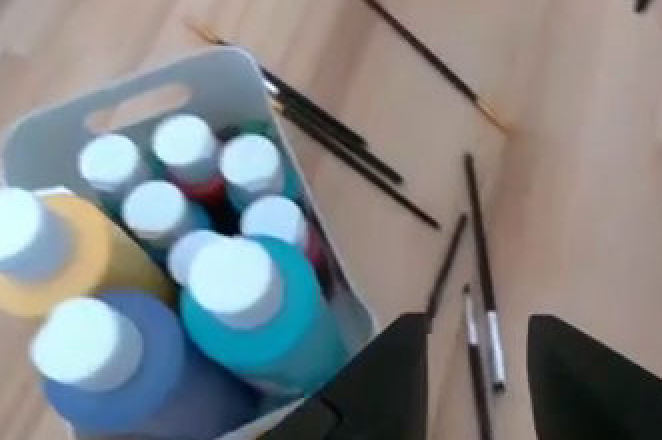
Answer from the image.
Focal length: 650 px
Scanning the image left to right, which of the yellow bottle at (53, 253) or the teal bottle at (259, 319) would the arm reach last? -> The teal bottle
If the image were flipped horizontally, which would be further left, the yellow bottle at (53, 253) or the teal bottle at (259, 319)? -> The teal bottle
